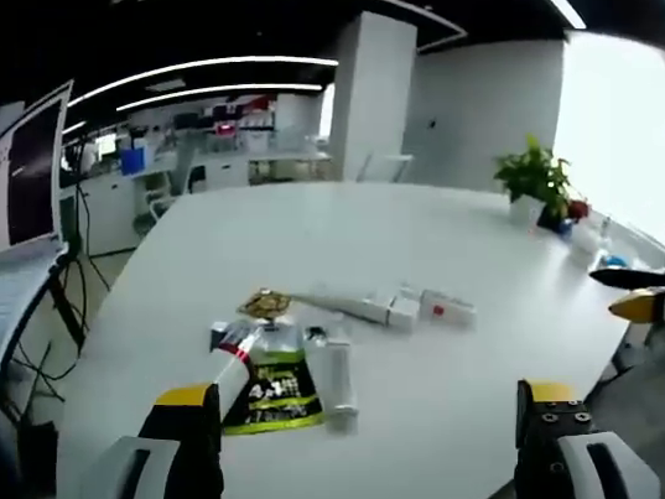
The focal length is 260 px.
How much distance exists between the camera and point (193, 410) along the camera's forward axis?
0.075 metres

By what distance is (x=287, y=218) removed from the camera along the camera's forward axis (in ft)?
2.347

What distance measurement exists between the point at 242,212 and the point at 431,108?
3.172 meters

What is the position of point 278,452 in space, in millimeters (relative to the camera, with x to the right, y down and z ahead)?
(-53, 174, 175)

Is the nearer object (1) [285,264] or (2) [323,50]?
(1) [285,264]

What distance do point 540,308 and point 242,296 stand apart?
0.528m

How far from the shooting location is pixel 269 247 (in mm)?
544

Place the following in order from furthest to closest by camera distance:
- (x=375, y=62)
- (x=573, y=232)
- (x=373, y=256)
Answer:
(x=375, y=62) → (x=573, y=232) → (x=373, y=256)

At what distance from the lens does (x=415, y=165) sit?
3.355m

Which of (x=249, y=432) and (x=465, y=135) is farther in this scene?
(x=465, y=135)

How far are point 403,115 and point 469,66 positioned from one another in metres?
1.116

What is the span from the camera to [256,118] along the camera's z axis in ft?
16.547

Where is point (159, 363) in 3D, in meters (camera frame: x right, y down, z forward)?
(-0.218, 0.131, 0.248)

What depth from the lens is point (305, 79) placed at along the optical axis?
4.850m

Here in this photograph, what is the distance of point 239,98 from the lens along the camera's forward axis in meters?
4.678

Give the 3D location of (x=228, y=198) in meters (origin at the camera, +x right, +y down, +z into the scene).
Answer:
(-0.386, -0.192, 0.908)

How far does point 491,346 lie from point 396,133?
2.955 meters

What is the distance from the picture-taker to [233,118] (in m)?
4.347

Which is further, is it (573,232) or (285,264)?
(573,232)

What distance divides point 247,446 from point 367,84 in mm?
2978

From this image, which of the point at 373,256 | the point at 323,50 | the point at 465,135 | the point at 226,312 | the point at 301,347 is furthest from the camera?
the point at 323,50

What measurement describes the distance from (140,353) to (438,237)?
683mm

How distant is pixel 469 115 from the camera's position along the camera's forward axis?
244.3 cm
